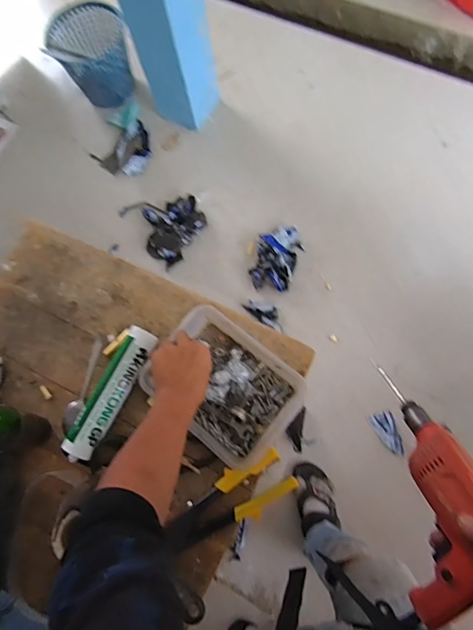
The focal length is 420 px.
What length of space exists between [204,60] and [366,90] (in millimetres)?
615

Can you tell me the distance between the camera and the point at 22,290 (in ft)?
2.508

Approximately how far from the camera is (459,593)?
47.6 centimetres

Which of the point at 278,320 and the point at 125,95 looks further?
the point at 125,95

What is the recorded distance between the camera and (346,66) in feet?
5.053

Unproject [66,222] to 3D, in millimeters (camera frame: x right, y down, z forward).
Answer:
(-655, -355, 1613)

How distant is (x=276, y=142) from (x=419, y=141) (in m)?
0.544

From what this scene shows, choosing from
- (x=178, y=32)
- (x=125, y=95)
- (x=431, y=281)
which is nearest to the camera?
(x=178, y=32)

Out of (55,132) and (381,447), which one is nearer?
(381,447)

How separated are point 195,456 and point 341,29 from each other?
80.54 inches

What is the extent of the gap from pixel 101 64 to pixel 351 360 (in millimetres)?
1411

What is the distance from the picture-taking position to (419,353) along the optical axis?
1.337m

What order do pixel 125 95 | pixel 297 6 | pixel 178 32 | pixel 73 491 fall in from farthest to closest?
pixel 297 6
pixel 125 95
pixel 178 32
pixel 73 491

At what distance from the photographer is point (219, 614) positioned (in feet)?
3.745

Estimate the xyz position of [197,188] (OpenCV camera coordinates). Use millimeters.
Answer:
(-145, -475, 1573)

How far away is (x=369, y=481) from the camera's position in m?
1.274

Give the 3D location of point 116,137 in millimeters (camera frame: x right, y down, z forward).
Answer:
(-476, -707, 1663)

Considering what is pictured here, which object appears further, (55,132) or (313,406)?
(55,132)

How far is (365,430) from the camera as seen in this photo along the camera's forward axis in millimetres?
1325

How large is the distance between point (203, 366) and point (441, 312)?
117.1 cm

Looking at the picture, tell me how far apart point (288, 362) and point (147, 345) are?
23.3 cm

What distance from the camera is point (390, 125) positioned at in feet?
5.263

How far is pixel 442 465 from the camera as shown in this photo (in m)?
0.510
